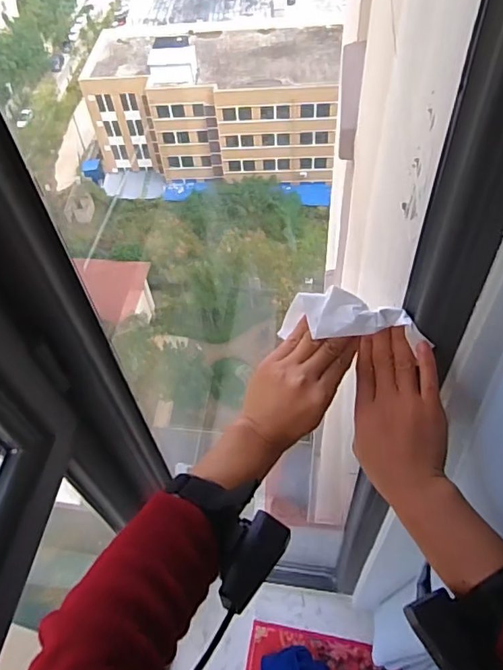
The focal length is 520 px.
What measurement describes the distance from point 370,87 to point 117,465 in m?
1.40

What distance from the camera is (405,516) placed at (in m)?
0.45

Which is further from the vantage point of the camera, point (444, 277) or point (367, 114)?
point (367, 114)

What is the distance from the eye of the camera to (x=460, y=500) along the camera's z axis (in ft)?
1.45

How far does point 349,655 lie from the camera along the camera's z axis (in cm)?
127.5

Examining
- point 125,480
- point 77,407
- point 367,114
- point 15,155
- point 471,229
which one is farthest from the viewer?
point 367,114

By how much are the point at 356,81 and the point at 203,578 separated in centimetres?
164.7

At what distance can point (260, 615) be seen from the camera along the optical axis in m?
1.31

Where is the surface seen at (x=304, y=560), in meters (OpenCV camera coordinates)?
(0.129, 0.551, 1.369)

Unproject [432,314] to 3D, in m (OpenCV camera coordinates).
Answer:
(0.149, -0.019, 0.437)

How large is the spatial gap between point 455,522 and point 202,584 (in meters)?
0.20

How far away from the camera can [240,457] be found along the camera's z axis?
1.489 ft

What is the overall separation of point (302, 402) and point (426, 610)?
0.17 meters

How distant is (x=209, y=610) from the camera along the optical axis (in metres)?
1.32

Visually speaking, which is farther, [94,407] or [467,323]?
[94,407]

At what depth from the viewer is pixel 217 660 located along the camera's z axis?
128.1 cm

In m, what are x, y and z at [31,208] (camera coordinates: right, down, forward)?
(-0.184, -0.106, 0.420)

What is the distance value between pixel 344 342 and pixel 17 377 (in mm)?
327

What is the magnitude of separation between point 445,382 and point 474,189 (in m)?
0.23

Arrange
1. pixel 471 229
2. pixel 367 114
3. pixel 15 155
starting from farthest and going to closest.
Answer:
1. pixel 367 114
2. pixel 15 155
3. pixel 471 229

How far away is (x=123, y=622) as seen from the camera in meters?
0.34

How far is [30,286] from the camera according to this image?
0.48 metres

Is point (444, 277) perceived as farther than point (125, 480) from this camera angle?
No
